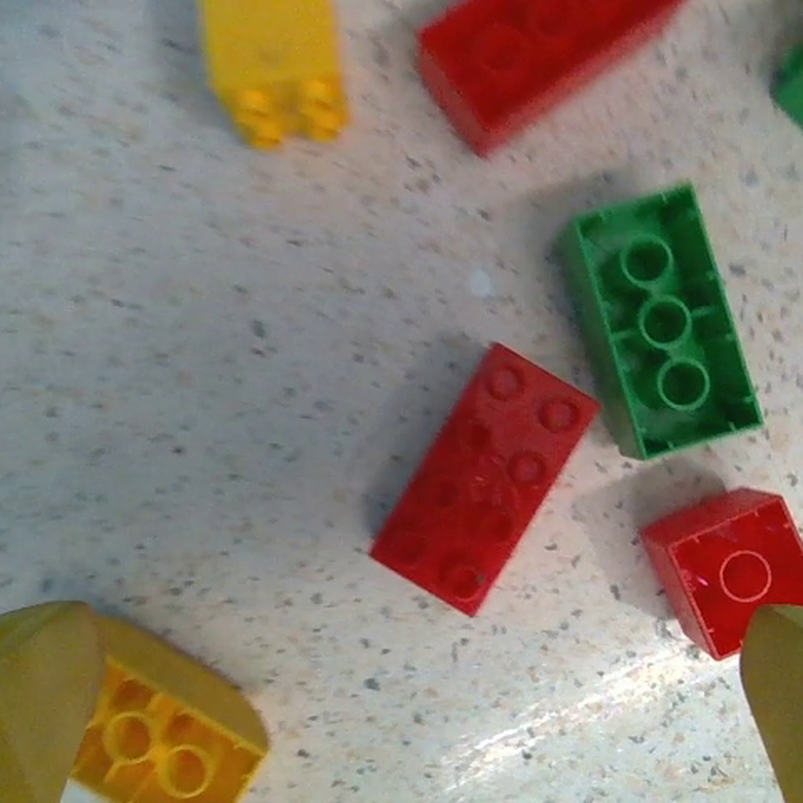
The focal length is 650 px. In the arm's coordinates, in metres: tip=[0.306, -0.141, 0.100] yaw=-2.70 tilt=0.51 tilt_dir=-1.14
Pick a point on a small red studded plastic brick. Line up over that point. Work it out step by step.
Small red studded plastic brick: at (517, 422)
Going straight down, the gripper lands at: (416, 549)
Offset right in the image ≈ 0.025 m
Offset up in the image ≈ 0.032 m
Image right, in the arm's axes = (cos(yaw), sin(yaw)) = (cos(-2.70), sin(-2.70)) = (-0.904, -0.427)
Image up, in the arm's axes = (-sin(yaw), cos(yaw)) = (0.427, -0.904)
Move = offset right * image right + offset up * image up = 0.025 * (-0.904, -0.427) + 0.032 * (0.427, -0.904) = (-0.009, -0.040) m
Target = tip + move = (0.306, -0.141) + (-0.009, -0.040) = (0.297, -0.181) m
Distance to move = sqrt((-0.009)^2 + (-0.040)^2) = 0.041 m
Lined up to begin with (within 0.02 m)? 0.041 >= 0.02, so no
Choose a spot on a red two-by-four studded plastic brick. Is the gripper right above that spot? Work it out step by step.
Red two-by-four studded plastic brick: at (499, 59)
Going straight down, the gripper lands at: (416, 549)
Offset right in the image ≈ 0.021 m
Offset up in the image ≈ 0.123 m
Image right, in the arm's axes = (cos(yaw), sin(yaw)) = (cos(-2.70), sin(-2.70)) = (-0.904, -0.427)
Image up, in the arm's axes = (-sin(yaw), cos(yaw)) = (0.427, -0.904)
Move = offset right * image right + offset up * image up = 0.021 * (-0.904, -0.427) + 0.123 * (0.427, -0.904) = (0.034, -0.120) m
Target = tip + move = (0.306, -0.141) + (0.034, -0.120) = (0.340, -0.261) m
Distance to move = sqrt(0.034^2 + (-0.120)^2) = 0.125 m
Lined up (within 0.02 m)? 0.125 >= 0.02, so no
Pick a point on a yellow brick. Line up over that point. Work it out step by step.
Yellow brick: at (268, 49)
Going straight down, the gripper lands at: (416, 549)
Offset right in the image ≈ -0.036 m
Offset up in the image ≈ 0.121 m
Image right, in the arm's axes = (cos(yaw), sin(yaw)) = (cos(-2.70), sin(-2.70)) = (-0.904, -0.427)
Image up, in the arm's axes = (-sin(yaw), cos(yaw)) = (0.427, -0.904)
Move = offset right * image right + offset up * image up = -0.036 * (-0.904, -0.427) + 0.121 * (0.427, -0.904) = (0.084, -0.094) m
Target = tip + move = (0.306, -0.141) + (0.084, -0.094) = (0.390, -0.235) m
Distance to move = sqrt(0.084^2 + (-0.094)^2) = 0.126 m
Lined up to begin with (within 0.02 m)? 0.126 >= 0.02, so no
